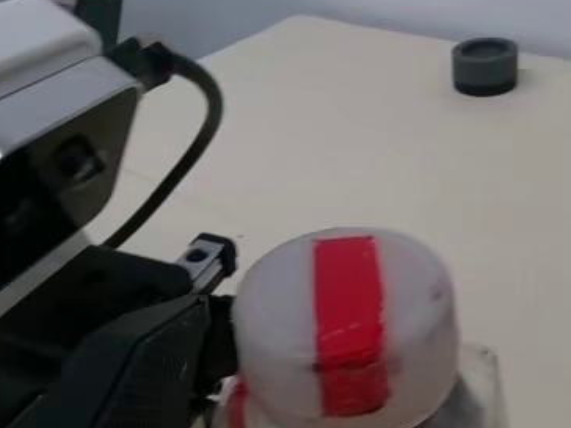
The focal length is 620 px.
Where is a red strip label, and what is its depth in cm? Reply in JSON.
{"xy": [350, 336], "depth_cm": 9.0}
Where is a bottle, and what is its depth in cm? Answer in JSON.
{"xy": [360, 413], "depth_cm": 9.6}
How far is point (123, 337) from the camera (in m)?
0.079
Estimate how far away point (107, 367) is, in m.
0.072
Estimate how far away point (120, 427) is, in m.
0.068
